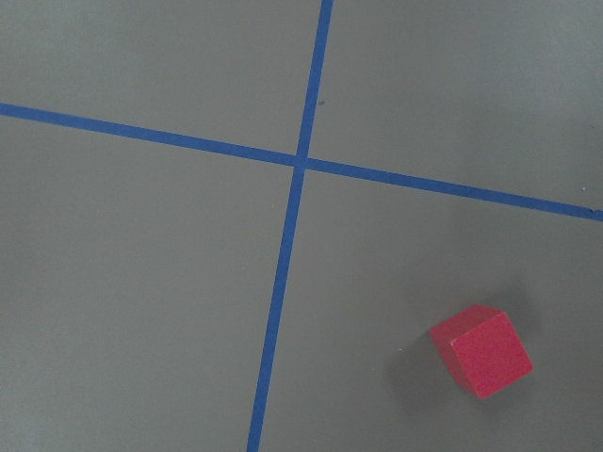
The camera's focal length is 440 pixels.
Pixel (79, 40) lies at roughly thirty-eight centimetres from the camera.
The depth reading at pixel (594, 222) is forty centimetres.
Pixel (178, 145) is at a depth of thirty-eight centimetres.
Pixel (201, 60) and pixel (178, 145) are eight centimetres apart.
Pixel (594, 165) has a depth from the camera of forty centimetres.
